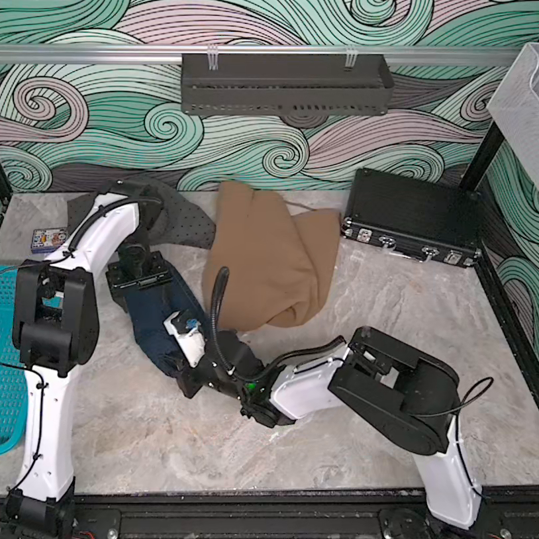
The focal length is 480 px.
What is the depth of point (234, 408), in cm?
88.4
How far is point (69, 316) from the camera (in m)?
0.578
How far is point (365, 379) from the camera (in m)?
0.535
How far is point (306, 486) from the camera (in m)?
0.800
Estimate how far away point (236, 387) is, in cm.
73.6
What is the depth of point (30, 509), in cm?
64.5
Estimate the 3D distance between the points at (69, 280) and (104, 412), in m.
0.408
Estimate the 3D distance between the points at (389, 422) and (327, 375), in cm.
8.5
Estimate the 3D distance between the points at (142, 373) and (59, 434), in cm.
30.2
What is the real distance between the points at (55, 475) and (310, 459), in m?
0.427
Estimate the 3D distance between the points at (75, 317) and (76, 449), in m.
0.387
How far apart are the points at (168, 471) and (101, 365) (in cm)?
23.9
